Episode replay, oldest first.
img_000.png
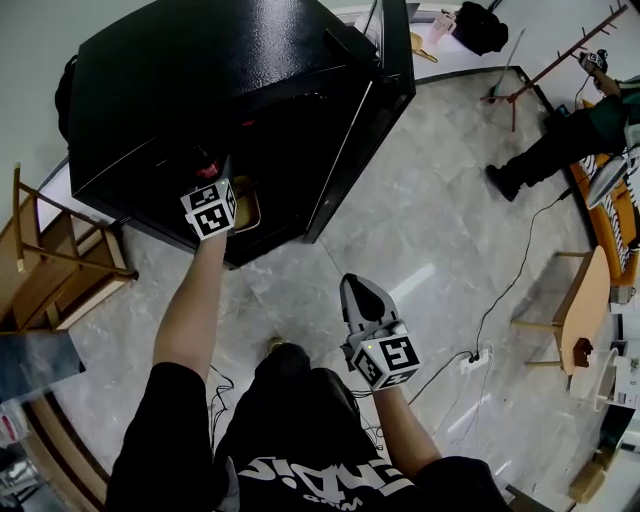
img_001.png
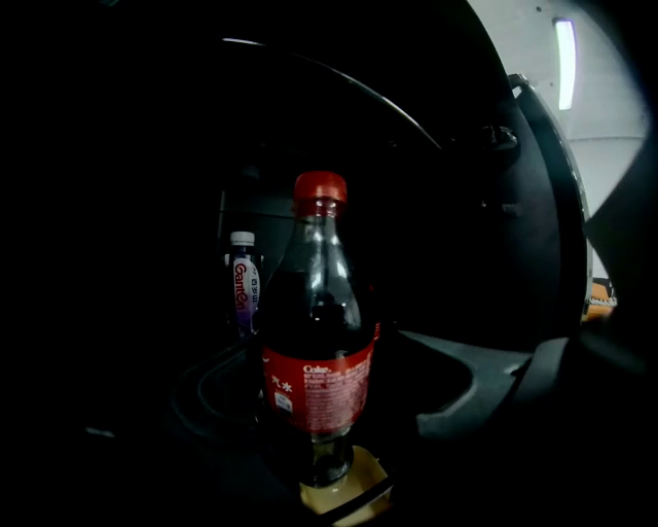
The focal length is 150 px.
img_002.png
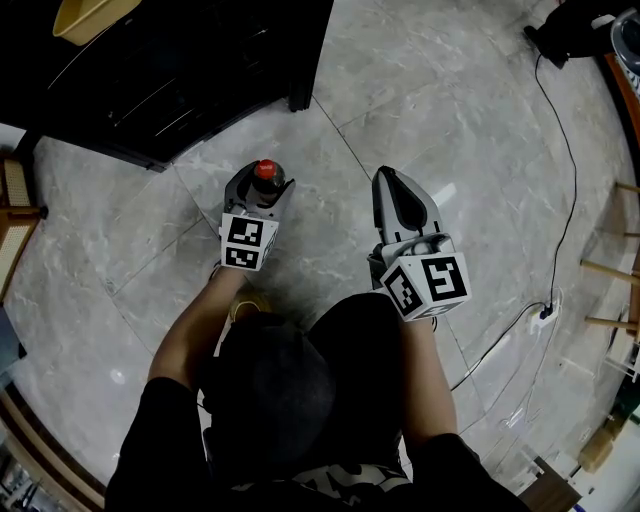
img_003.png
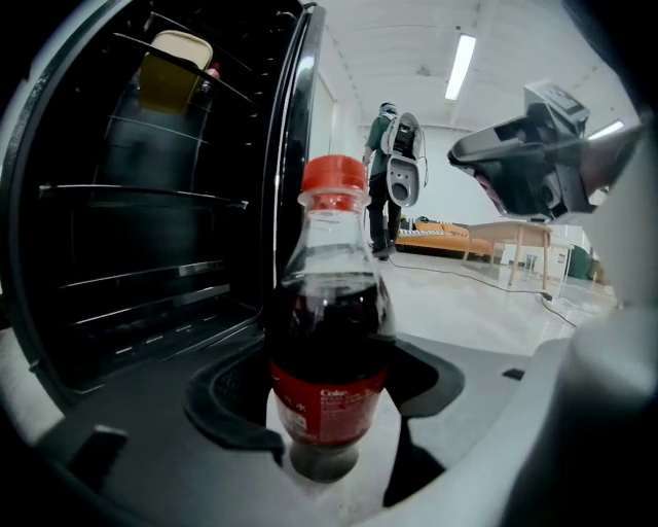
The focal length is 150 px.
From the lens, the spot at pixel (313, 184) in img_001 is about 71 millimetres away.
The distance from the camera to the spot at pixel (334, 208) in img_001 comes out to 74 millimetres.
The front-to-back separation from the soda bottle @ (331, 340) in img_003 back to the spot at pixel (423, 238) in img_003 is 2111 millimetres.
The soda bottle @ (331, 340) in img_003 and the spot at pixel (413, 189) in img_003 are 1468 millimetres apart.
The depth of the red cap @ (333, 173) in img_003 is 89 millimetres.
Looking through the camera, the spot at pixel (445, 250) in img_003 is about 2222 millimetres away.
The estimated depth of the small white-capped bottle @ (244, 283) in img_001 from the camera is 164 millimetres.
